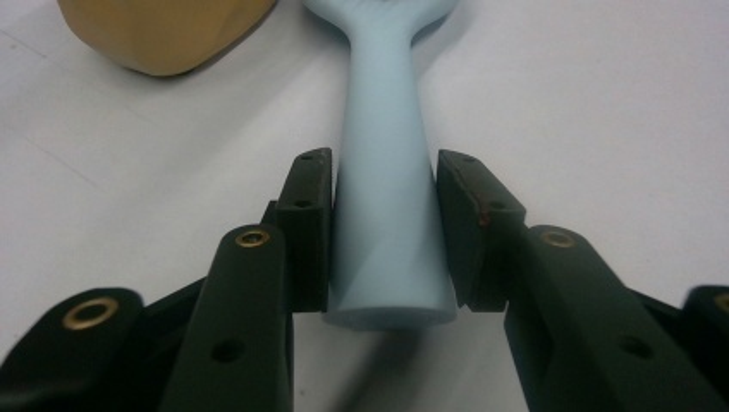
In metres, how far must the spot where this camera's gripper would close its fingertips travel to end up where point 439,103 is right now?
0.047

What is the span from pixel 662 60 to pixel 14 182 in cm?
23.7

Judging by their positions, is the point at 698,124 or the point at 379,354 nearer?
the point at 379,354

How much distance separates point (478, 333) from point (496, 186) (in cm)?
4.5

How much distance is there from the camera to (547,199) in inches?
4.52

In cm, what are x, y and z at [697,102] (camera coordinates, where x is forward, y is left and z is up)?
(12.9, -11.5, 3.6)

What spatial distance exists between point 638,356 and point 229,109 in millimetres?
137

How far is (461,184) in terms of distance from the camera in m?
0.075

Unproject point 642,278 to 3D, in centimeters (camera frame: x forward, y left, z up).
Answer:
(10.3, -7.7, -2.0)

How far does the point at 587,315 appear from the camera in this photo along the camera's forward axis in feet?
0.163

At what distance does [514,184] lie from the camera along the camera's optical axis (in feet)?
0.387

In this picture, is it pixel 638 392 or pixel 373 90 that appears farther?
pixel 373 90

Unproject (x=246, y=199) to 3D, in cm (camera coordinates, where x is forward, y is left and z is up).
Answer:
(12.0, 3.8, 0.2)

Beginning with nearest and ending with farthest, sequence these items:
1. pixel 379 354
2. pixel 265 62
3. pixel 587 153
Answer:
pixel 379 354, pixel 587 153, pixel 265 62

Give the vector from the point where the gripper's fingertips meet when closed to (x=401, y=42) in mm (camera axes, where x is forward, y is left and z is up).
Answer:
(15, -7, 50)

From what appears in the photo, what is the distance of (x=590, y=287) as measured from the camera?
0.055 m

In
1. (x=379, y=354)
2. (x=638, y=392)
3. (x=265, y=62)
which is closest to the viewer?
(x=638, y=392)

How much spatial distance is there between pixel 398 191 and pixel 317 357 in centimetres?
5.0

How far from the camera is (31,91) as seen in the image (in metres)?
0.148

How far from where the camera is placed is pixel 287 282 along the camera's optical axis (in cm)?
6.1

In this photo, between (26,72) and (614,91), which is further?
(26,72)

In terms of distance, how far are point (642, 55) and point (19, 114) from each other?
239 mm

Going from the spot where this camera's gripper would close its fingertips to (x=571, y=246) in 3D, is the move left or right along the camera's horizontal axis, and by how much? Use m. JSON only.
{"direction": "right", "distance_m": 0.031}

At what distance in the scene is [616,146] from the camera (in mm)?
122

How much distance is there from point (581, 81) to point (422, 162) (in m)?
0.087

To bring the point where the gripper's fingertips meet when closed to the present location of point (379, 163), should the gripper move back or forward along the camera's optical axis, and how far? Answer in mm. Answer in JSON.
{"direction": "back", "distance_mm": 21}

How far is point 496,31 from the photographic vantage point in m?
0.150
